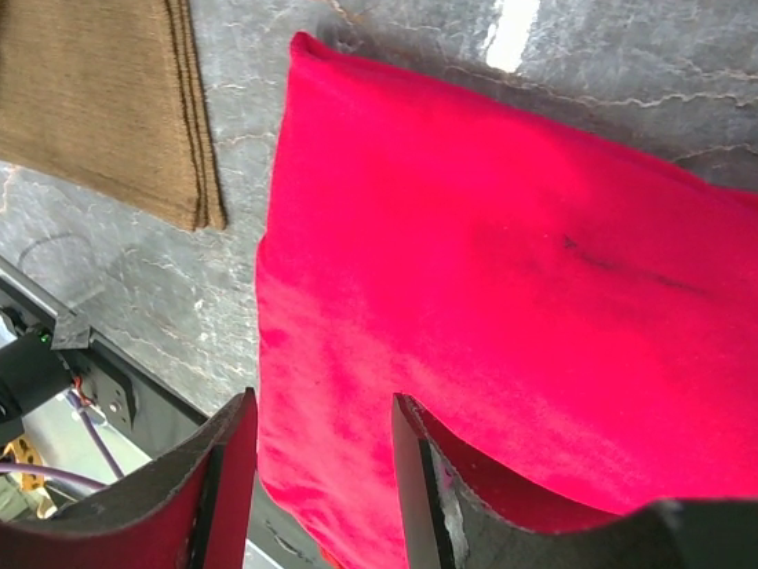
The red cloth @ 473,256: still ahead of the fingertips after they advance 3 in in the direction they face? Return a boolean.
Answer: false
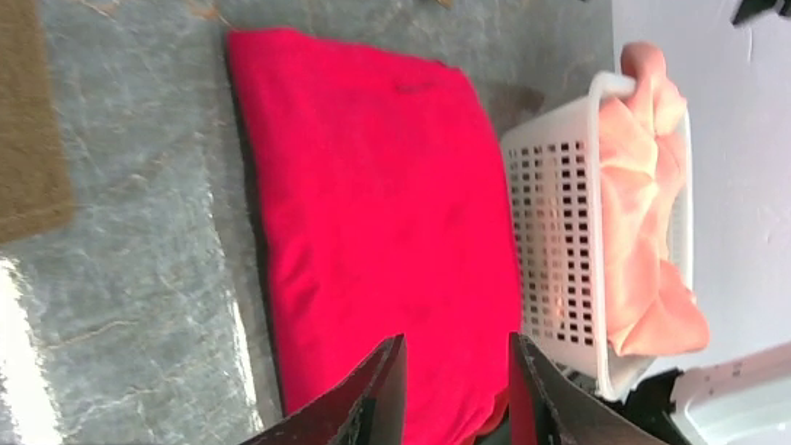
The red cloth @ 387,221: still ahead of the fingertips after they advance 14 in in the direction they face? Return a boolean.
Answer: false
